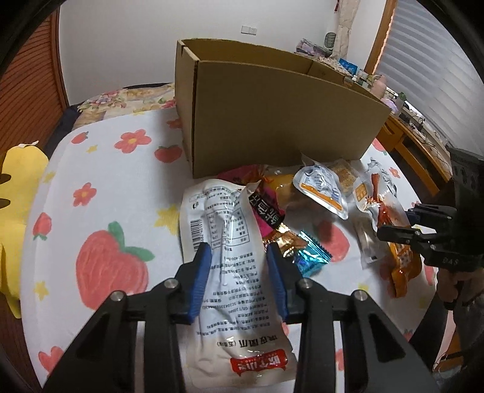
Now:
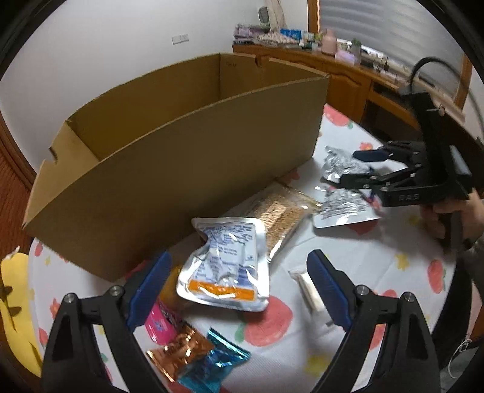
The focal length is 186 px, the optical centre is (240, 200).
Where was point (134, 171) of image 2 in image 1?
[303, 94]
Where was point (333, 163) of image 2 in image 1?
[373, 169]
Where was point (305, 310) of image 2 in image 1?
[357, 244]
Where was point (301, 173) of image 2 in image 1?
[353, 164]
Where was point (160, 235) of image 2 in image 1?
[268, 152]
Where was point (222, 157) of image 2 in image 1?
[333, 121]
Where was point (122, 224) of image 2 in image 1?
[263, 123]
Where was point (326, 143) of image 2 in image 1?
[370, 155]
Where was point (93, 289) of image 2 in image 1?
[162, 181]
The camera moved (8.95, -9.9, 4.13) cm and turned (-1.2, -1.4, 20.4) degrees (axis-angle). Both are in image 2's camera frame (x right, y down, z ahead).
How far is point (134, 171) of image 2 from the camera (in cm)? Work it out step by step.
In image 1: (303, 94)
Lens distortion: too large to triangulate
Estimated depth ≈ 10.1 cm
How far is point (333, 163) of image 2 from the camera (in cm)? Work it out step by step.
In image 1: (373, 169)
Lens distortion: too large to triangulate
Estimated depth ≈ 22.1 cm
